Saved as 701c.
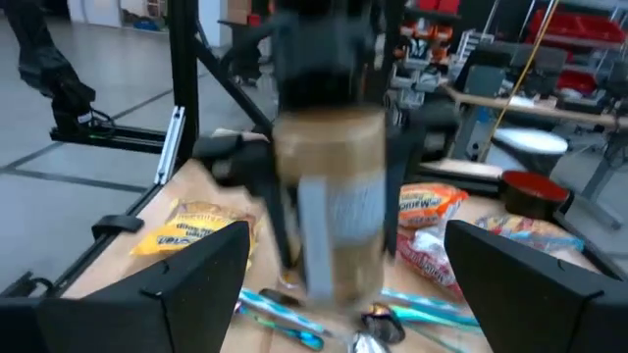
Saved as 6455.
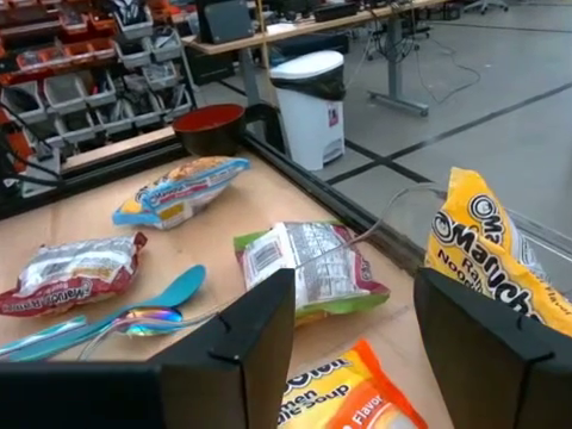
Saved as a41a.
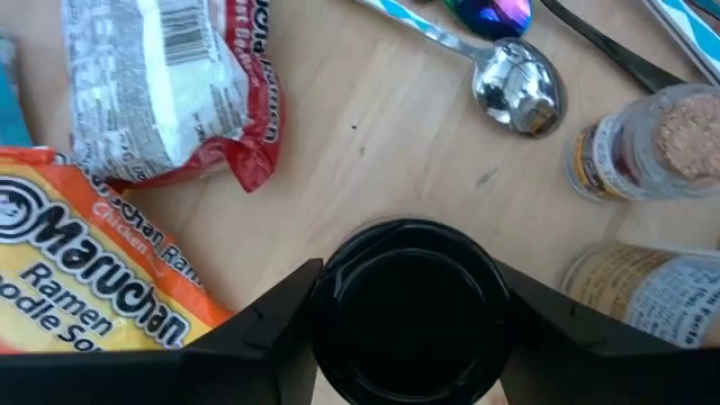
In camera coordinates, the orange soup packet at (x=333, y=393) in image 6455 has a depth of 8.6 in.
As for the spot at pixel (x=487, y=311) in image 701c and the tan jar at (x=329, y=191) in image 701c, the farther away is the tan jar at (x=329, y=191) in image 701c.
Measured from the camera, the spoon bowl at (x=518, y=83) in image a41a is 6.5 in away.
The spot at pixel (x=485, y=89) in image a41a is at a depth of 6.4 in.
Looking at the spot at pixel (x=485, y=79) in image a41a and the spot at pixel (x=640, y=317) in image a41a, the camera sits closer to the spot at pixel (x=640, y=317) in image a41a.
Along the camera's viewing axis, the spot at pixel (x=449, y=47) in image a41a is 6.6 in out.
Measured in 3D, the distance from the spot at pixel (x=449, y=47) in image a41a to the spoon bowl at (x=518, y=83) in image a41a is 1.4 in.
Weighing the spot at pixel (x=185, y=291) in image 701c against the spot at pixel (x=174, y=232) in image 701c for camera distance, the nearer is the spot at pixel (x=185, y=291) in image 701c.
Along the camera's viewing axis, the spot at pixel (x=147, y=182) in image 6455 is 24.2 in out.
